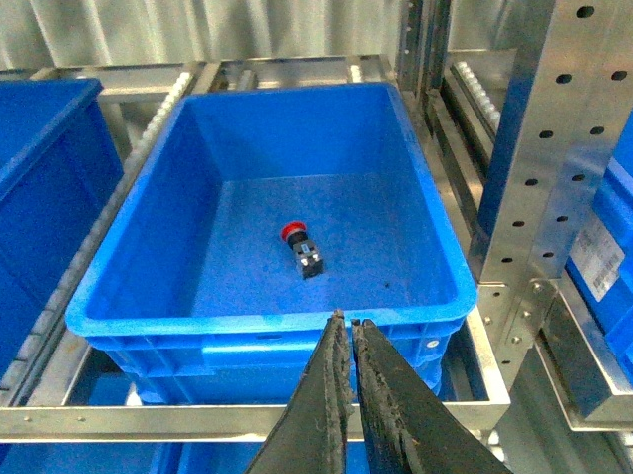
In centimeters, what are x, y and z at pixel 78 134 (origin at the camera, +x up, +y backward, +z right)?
(15.4, -59.7, -36.0)

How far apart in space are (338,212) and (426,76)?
521 millimetres

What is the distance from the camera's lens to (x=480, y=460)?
58 mm

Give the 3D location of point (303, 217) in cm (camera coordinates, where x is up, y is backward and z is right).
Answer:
(3.1, -63.4, -2.1)

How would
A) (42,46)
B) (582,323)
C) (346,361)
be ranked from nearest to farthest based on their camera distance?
(346,361) → (582,323) → (42,46)

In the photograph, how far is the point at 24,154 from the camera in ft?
1.560

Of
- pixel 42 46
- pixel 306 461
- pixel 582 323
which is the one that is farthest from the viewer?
pixel 42 46

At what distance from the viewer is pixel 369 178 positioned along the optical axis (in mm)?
693

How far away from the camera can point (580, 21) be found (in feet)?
0.819

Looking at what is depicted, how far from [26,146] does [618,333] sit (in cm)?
69.3

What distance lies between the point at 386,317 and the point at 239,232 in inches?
15.22

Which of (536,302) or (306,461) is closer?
(306,461)

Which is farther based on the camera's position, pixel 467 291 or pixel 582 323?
pixel 582 323

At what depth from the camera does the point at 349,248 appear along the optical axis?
57.5 cm

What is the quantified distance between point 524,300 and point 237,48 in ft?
3.406

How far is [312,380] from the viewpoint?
0.245 feet

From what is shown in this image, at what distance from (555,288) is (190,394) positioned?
15.77 inches

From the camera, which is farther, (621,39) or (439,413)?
(621,39)

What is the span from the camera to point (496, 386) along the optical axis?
36.3 cm

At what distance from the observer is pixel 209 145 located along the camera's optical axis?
2.238ft

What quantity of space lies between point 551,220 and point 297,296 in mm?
301

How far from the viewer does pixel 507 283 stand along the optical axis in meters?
0.429

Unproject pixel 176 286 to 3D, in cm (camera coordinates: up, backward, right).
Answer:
(-6.2, -49.5, -17.4)
